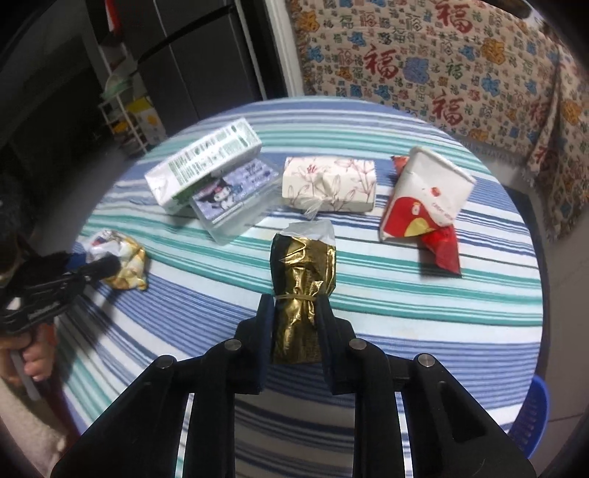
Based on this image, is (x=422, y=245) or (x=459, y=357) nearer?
(x=459, y=357)

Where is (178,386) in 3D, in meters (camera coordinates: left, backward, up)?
(0.038, -0.059, -0.048)

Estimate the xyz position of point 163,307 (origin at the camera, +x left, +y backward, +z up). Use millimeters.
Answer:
(116, -178, -57)

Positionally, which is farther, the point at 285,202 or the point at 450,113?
the point at 450,113

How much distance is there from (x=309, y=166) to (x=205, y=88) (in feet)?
3.545

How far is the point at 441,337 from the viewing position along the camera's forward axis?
127mm

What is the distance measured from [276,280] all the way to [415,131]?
31.8 centimetres

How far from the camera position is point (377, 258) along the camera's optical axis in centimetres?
17.4

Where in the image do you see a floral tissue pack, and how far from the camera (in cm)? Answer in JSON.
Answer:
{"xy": [331, 180], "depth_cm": 18.4}

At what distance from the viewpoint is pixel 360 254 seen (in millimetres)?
179

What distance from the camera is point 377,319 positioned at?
0.479ft

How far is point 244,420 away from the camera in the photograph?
0.117 m

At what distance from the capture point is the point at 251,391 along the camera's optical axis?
0.062 meters

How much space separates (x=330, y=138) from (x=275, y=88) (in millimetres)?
671

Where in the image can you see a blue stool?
(534, 412)

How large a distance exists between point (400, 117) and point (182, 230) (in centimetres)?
37.7

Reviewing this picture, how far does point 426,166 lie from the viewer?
14.3 centimetres

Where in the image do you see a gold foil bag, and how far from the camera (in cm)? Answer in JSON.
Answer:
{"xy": [302, 265], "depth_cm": 12.9}

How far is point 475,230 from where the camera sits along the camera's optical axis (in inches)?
6.70

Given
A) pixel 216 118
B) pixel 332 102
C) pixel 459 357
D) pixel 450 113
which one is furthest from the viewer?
pixel 450 113
